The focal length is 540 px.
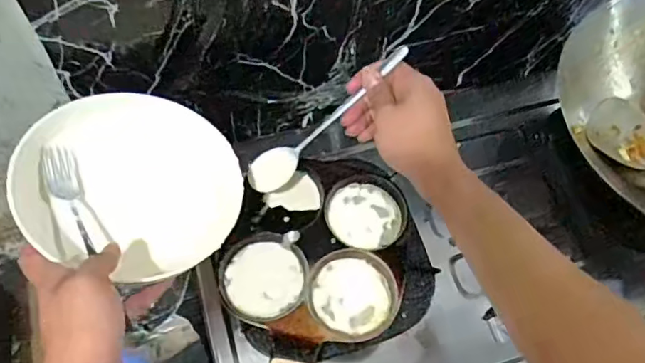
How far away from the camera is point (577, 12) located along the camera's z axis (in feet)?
2.194

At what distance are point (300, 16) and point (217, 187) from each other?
19.2 centimetres

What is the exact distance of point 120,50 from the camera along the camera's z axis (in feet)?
1.659

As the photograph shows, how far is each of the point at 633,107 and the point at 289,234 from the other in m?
0.453

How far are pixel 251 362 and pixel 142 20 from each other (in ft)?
1.121

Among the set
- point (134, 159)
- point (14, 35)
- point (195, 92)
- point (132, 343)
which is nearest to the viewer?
point (14, 35)

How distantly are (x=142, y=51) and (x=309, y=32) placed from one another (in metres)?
0.170

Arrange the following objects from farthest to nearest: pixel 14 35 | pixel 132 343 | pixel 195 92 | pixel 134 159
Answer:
pixel 132 343, pixel 195 92, pixel 134 159, pixel 14 35

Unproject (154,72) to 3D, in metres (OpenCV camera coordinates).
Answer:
(-0.168, -0.109, 0.540)

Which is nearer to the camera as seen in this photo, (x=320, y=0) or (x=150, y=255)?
(x=150, y=255)

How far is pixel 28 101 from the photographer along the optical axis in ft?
1.709

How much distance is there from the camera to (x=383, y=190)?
600mm

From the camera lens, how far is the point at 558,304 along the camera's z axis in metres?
0.369

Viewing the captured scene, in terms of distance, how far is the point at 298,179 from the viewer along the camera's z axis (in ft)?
1.985

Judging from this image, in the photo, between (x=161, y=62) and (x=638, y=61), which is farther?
(x=638, y=61)

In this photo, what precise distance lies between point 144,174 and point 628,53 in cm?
59.1

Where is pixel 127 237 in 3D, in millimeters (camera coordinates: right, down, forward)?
(-173, 50, 482)

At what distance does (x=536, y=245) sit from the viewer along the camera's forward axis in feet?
1.259

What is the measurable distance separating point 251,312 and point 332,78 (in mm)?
285

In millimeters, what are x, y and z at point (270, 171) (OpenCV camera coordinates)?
(-53, -11, 551)

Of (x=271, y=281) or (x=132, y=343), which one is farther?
(x=132, y=343)

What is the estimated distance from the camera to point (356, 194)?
1.968 feet

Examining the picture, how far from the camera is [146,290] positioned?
0.454m
